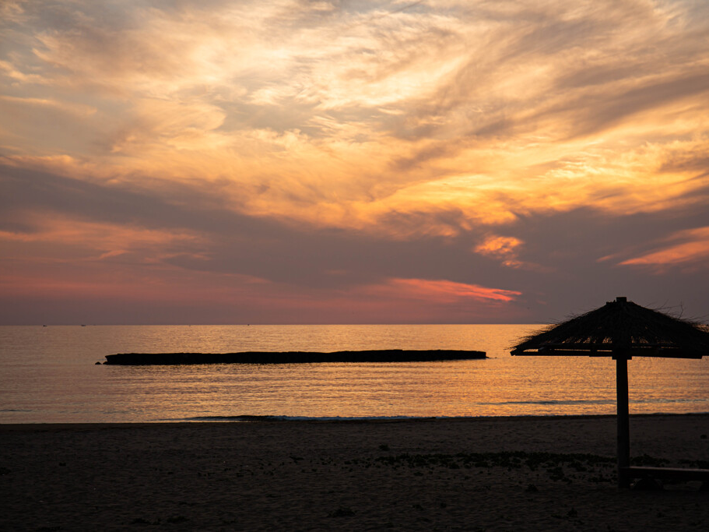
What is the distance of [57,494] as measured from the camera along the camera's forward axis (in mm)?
12635

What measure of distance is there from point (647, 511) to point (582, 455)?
21.4ft

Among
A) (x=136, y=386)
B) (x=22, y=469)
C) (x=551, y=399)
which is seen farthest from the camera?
(x=136, y=386)

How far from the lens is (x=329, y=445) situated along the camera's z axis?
1977 centimetres

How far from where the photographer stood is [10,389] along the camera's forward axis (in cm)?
5110

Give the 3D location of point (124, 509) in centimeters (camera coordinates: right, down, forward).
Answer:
(-451, 476, 1133)

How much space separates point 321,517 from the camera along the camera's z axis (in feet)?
34.5

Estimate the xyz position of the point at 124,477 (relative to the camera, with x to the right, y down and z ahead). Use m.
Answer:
(-5.74, 5.28, 14.41)

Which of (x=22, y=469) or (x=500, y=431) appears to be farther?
(x=500, y=431)

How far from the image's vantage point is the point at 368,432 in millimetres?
23053

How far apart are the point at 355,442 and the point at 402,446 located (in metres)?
2.10

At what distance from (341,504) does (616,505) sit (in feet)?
17.6

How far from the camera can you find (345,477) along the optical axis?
14.2 meters

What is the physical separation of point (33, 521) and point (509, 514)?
8596 mm

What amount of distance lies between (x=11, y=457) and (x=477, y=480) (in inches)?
547

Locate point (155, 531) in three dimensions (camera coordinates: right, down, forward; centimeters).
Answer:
(-336, 448, 973)

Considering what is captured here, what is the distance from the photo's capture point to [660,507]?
10713 mm

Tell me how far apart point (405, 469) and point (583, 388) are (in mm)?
42235

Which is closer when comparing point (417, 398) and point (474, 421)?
point (474, 421)

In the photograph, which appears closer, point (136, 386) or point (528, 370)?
point (136, 386)

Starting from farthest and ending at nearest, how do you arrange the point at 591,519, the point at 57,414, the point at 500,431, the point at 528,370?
the point at 528,370, the point at 57,414, the point at 500,431, the point at 591,519

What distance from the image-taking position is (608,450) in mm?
18472

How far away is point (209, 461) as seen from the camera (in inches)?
656
